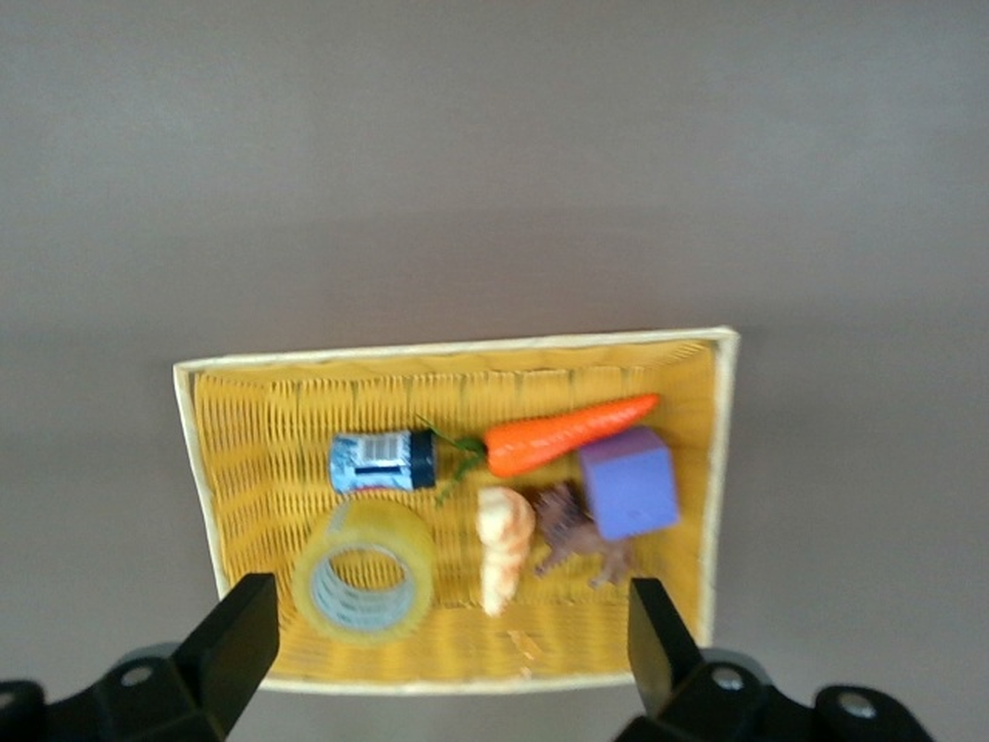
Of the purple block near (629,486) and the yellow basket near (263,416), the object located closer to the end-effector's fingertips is the purple block.
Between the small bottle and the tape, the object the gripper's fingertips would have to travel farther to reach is the tape.
